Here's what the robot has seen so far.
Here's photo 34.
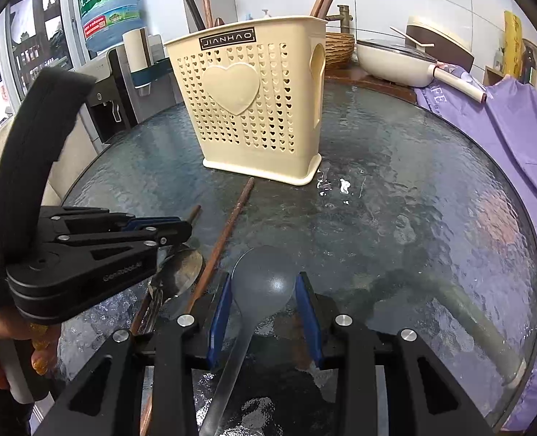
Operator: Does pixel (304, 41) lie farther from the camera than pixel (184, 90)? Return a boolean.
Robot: False
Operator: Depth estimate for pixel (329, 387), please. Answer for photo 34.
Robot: ~10.0 cm.
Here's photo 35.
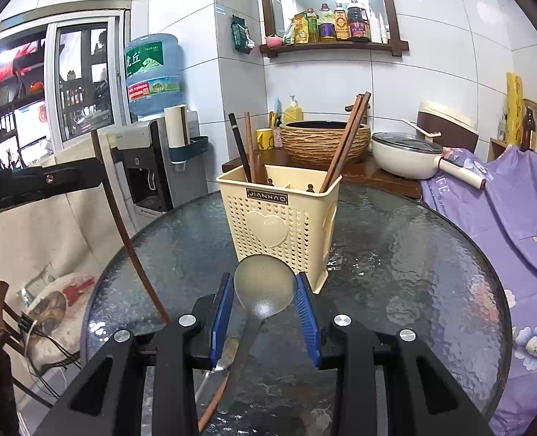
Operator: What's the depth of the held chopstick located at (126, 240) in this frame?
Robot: ~15.0 cm.
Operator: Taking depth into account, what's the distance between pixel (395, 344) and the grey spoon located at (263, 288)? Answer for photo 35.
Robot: ~8.3 cm.
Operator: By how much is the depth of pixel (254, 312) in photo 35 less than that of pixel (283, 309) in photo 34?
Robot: 2.0 cm.
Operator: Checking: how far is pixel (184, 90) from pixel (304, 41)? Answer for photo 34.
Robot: ~12.9 cm.
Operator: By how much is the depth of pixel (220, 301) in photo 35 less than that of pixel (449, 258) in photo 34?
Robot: 5.2 cm.
